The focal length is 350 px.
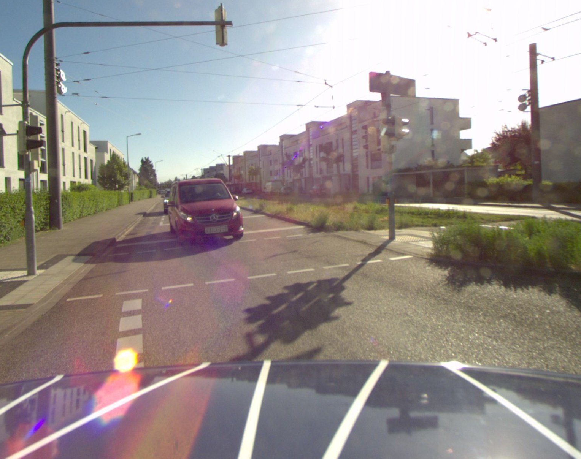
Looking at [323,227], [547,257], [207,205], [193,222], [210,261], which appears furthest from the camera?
[323,227]

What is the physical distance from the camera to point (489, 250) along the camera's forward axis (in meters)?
6.24

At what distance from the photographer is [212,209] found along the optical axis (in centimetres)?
975

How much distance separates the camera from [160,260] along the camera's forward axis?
8.57m

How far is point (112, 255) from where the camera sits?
9612 millimetres

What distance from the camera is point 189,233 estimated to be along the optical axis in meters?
9.26

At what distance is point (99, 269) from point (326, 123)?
56567mm

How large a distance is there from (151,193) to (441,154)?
47.8m

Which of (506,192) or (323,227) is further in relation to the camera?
(506,192)

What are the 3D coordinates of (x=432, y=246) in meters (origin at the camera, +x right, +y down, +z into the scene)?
(2.75, 0.29, 7.09)

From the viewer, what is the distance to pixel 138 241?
40.0 ft

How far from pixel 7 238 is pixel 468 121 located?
5157 centimetres

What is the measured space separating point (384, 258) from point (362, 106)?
44248 mm

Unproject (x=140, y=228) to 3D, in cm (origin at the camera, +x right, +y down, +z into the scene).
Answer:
(-713, -7, 1598)

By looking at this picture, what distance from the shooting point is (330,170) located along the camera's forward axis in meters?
57.4

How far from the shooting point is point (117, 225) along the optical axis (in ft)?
53.9

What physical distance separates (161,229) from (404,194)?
98.2 ft

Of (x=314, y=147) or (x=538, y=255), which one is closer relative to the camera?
(x=538, y=255)

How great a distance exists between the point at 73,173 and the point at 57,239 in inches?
894

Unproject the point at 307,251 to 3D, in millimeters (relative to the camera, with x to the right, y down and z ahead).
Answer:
(370, 516, 8958)

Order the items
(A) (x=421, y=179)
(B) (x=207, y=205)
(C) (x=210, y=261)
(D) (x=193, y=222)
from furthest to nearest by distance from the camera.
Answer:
(A) (x=421, y=179), (B) (x=207, y=205), (D) (x=193, y=222), (C) (x=210, y=261)

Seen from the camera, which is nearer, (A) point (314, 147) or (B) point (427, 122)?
(B) point (427, 122)

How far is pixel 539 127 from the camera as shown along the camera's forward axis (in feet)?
72.1
